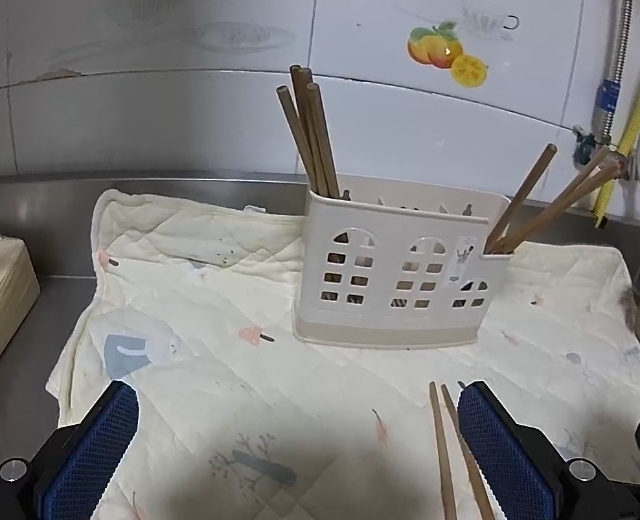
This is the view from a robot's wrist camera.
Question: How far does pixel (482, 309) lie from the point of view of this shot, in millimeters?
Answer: roughly 370 mm

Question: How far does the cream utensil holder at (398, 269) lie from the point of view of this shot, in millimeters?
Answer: roughly 325 mm

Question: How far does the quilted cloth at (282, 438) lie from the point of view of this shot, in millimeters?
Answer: roughly 269 mm

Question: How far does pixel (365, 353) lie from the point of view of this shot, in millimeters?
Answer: roughly 361 mm

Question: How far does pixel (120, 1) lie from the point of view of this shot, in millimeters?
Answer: roughly 293 mm

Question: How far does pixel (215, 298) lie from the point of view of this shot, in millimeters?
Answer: roughly 384 mm

